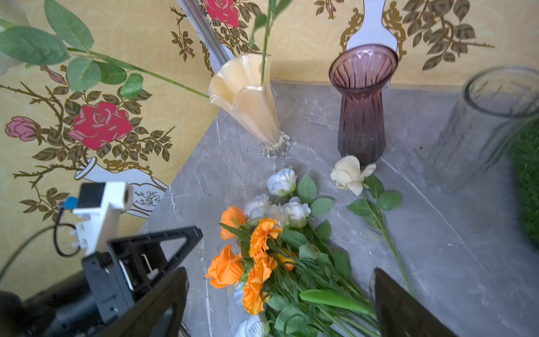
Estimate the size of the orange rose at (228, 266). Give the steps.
Real size ~ 6.5 cm
Edge pixels: (211, 284), (240, 255)
Apparent size = sqrt((240 - 211)**2 + (284 - 255)**2) = 41 px
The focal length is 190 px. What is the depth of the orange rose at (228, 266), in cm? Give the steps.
Depth = focal length * real size / apparent size = 190 * 6.5 / 41 = 30.1 cm
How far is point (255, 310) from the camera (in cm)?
27.8
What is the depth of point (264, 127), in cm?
44.3
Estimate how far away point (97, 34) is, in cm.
46.0
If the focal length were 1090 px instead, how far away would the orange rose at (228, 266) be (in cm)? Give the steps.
Depth = focal length * real size / apparent size = 1090 * 6.5 / 41 = 172.8 cm
